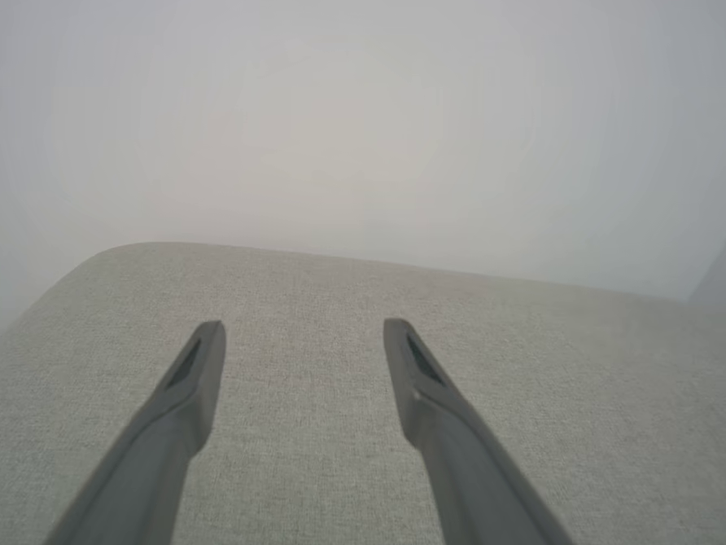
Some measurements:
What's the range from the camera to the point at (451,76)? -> about 0.562 m
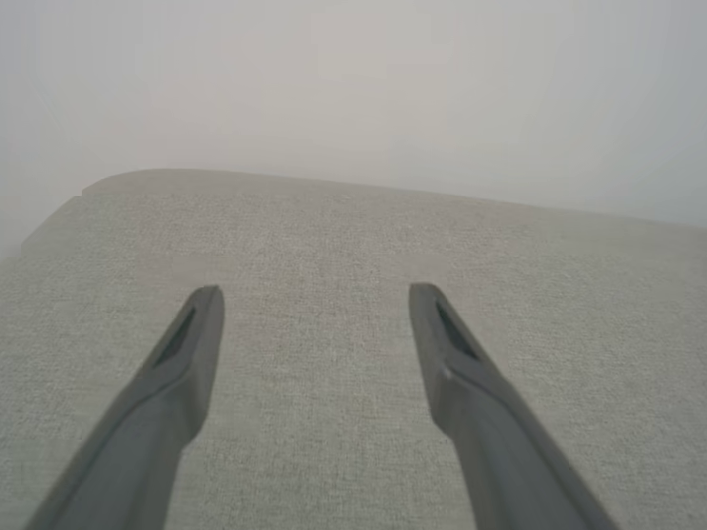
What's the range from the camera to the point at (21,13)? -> about 0.530 m
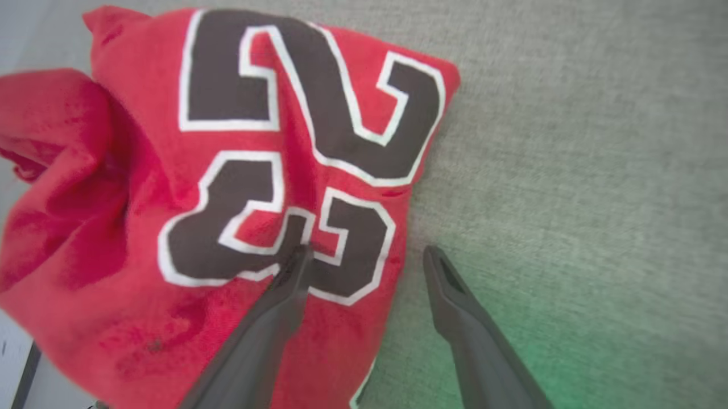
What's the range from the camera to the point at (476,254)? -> about 0.095 m
